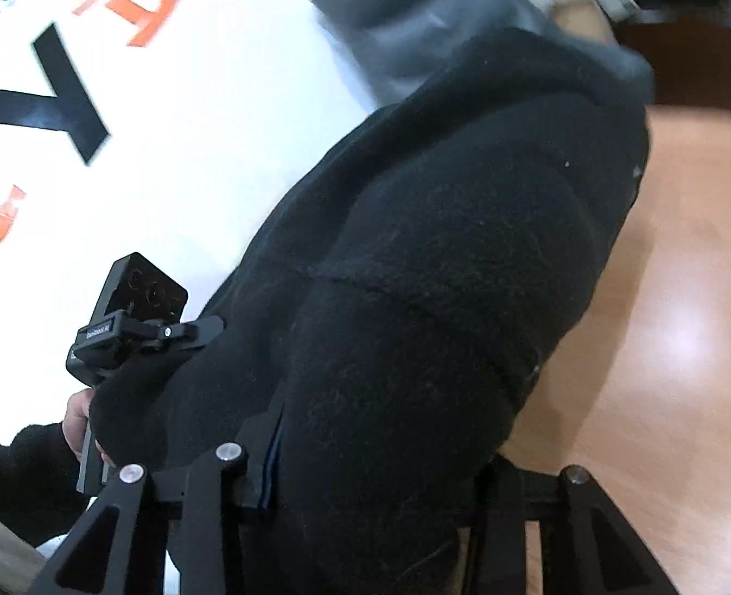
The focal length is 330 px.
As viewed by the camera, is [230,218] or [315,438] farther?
[230,218]

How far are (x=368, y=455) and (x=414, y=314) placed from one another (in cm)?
3.3

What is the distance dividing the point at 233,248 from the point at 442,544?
3.226ft

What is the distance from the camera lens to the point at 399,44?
0.774 meters

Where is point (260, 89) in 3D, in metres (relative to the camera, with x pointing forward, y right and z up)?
(0.860, -0.322, 0.649)

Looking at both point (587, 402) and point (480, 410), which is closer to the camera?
point (480, 410)

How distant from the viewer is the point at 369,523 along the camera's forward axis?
0.062 m

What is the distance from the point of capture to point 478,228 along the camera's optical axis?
0.080 metres

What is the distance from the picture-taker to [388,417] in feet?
0.228

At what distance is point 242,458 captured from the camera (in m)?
0.076

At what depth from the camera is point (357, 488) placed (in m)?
0.065

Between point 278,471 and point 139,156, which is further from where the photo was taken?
point 139,156

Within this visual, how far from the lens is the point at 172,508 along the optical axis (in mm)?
61

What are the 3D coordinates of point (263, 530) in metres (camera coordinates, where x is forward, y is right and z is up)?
(0.067, -0.025, -0.059)

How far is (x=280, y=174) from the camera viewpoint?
0.963m

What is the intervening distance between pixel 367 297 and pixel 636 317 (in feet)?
0.557

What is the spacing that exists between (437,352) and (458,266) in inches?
0.81

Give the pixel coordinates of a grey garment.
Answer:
[420,1]

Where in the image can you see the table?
[692,313]
